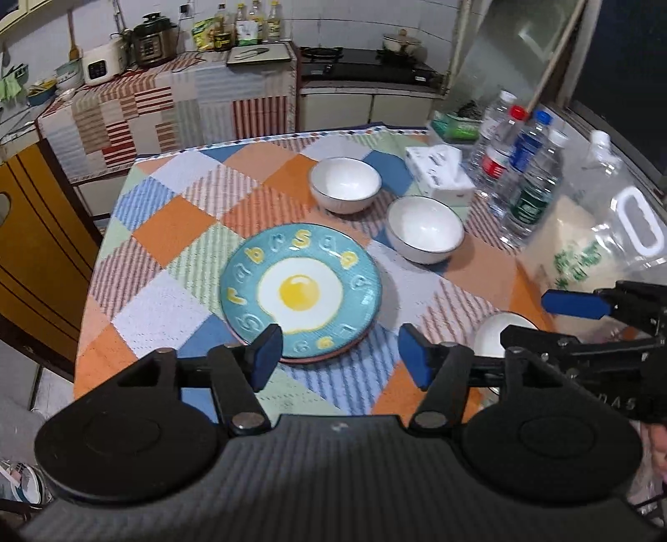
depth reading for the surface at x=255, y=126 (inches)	53.2
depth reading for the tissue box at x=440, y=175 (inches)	21.3
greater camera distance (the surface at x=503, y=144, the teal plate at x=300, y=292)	surface at x=503, y=144
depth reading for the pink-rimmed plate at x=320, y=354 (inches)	12.8
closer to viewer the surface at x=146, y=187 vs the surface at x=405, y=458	surface at x=405, y=458
